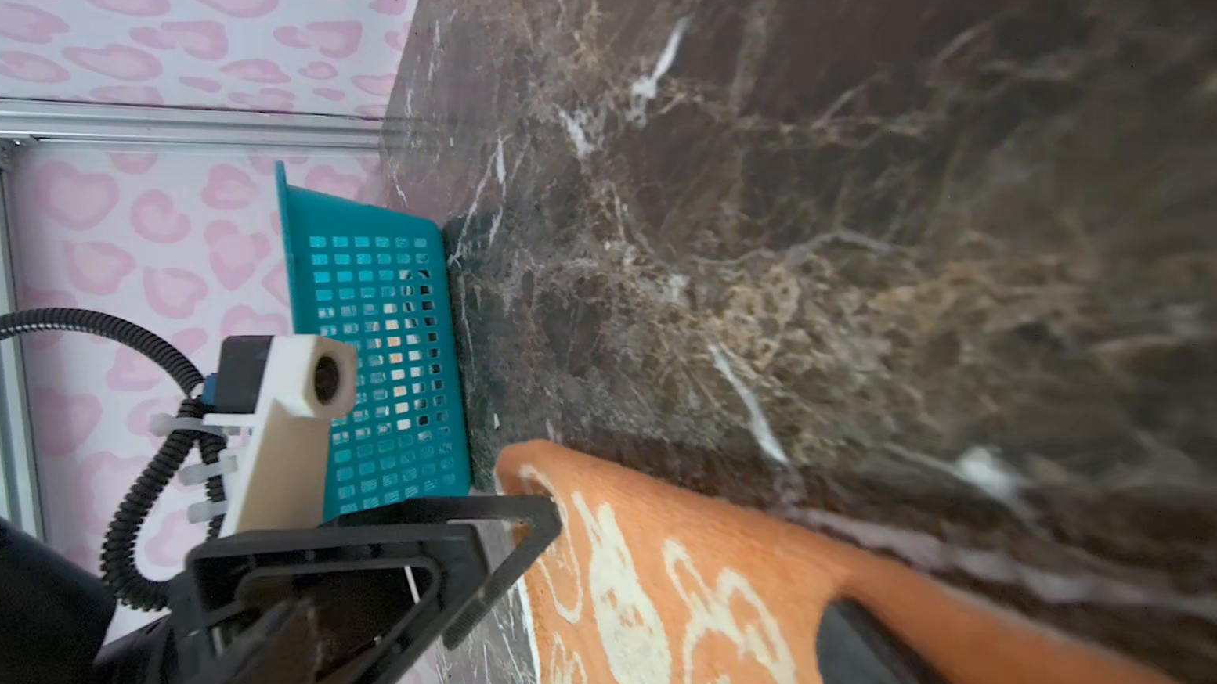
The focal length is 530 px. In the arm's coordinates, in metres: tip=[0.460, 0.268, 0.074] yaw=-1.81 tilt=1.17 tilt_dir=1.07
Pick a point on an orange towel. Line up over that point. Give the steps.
Orange towel: pixel (683, 592)
Going straight down, the gripper lands at: (781, 550)
Offset right in the image ≈ -0.032 m
Offset up in the image ≈ -0.033 m
Image right, in the arm's axes = (cos(yaw), sin(yaw)) = (cos(-1.81), sin(-1.81)) = (-0.237, -0.972)
Image up, in the arm's axes = (-sin(yaw), cos(yaw)) = (0.972, -0.237)
Move = offset right × image right + offset up × image up = -0.032 × (-0.237, -0.972) + (-0.033) × (0.972, -0.237) = (-0.024, 0.039) m
New position = tip + move = (0.460, 0.268) + (-0.024, 0.039) = (0.436, 0.307) m
Length of the move = √((-0.024)² + 0.039²) = 0.046 m
Already lined up (within 0.02 m)? 0.046 ≥ 0.02, so no
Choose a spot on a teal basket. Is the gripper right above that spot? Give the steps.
Teal basket: pixel (370, 295)
Going straight down, the gripper lands at: (781, 550)
Offset right in the image ≈ -0.293 m
Offset up in the image ≈ 0.014 m
Image right, in the arm's axes = (cos(yaw), sin(yaw)) = (cos(-1.81), sin(-1.81)) = (-0.237, -0.972)
Image up, in the arm's axes = (-sin(yaw), cos(yaw)) = (0.972, -0.237)
Move = offset right × image right + offset up × image up = -0.293 × (-0.237, -0.972) + 0.014 × (0.972, -0.237) = (0.083, 0.281) m
New position = tip + move = (0.460, 0.268) + (0.083, 0.281) = (0.543, 0.549) m
Length of the move = √(0.083² + 0.281²) = 0.293 m
Lined up (within 0.02 m)? 0.293 ≥ 0.02, so no
